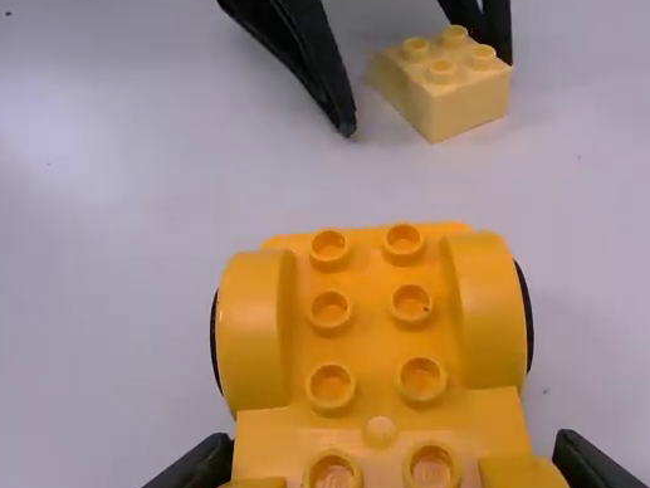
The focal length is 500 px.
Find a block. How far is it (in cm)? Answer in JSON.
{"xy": [448, 82], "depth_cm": 16.0}
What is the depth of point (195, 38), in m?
0.226
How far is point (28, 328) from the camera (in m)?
0.134
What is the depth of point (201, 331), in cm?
13.1
